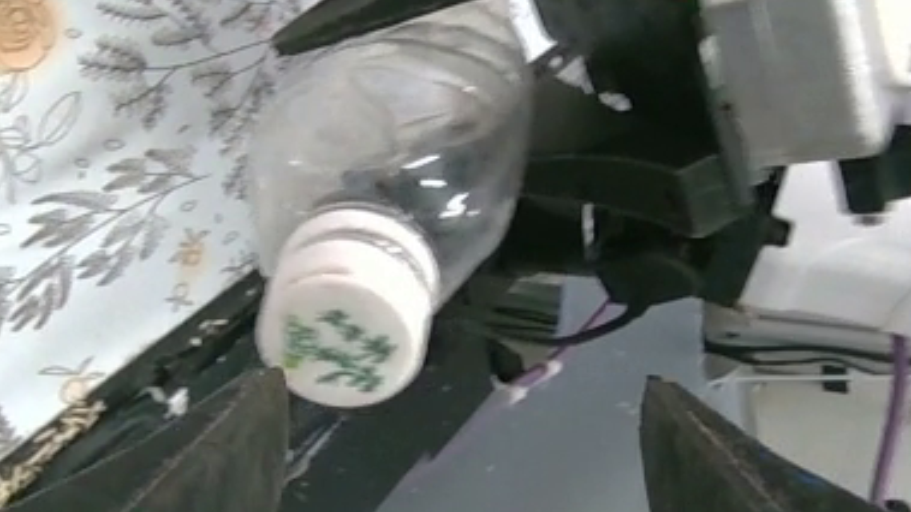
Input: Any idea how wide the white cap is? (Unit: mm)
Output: 30 mm
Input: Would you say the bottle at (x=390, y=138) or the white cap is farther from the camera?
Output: the bottle
